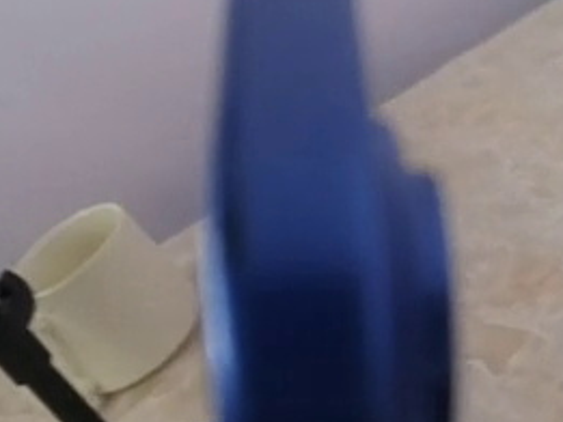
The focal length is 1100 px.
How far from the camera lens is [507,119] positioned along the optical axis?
27.53 inches

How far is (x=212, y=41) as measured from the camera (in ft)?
2.750

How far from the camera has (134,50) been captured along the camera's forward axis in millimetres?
834

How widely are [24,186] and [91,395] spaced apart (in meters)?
0.232

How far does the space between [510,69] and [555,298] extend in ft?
0.866

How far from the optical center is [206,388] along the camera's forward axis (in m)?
0.644

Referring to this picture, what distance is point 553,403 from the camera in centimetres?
47.2

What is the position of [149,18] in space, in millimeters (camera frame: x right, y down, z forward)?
(-99, -145, 825)

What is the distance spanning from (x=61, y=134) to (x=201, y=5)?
14.8cm

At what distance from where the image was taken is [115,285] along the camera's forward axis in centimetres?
67.1

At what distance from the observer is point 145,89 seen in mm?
848

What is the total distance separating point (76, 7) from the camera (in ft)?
2.671

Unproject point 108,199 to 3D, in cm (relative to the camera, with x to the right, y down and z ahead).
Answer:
(-13.8, -1.0, 88.0)

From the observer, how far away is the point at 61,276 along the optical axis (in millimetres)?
732

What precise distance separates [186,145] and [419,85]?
0.626 ft

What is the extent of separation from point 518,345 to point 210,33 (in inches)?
16.25

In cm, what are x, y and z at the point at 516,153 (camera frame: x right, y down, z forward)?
(14.2, -3.5, 65.9)
